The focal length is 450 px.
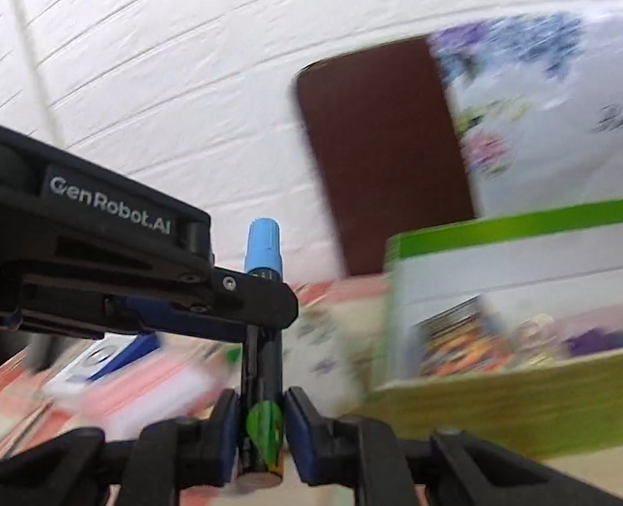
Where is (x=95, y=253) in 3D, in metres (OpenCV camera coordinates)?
(-0.047, -0.001, 0.091)

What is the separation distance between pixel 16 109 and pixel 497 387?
2.446ft

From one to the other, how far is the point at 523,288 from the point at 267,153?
12.56 inches

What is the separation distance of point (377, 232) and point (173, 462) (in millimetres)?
440

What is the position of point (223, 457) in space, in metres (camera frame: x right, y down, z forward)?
(-0.018, 0.044, 0.088)

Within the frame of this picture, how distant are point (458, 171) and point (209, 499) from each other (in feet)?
1.24

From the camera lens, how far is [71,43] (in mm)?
529

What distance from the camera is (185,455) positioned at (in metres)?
0.09

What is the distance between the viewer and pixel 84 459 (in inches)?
2.76

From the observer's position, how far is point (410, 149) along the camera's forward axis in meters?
0.45

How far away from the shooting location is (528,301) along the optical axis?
34.9 cm

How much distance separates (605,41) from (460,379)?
0.40 m

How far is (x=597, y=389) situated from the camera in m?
0.17

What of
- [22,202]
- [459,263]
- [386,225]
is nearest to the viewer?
[22,202]

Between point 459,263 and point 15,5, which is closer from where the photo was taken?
point 459,263

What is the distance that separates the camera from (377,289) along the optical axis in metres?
0.47

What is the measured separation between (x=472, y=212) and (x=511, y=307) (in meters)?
0.14

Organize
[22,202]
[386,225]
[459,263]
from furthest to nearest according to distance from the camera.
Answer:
[386,225]
[459,263]
[22,202]

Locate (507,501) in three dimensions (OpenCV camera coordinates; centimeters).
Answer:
(3.2, 3.8, 5.8)

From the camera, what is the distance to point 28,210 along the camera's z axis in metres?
0.07

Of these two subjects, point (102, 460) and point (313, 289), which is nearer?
point (102, 460)

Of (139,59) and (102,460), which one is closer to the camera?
(102,460)

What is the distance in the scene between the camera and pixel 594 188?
1.330 feet
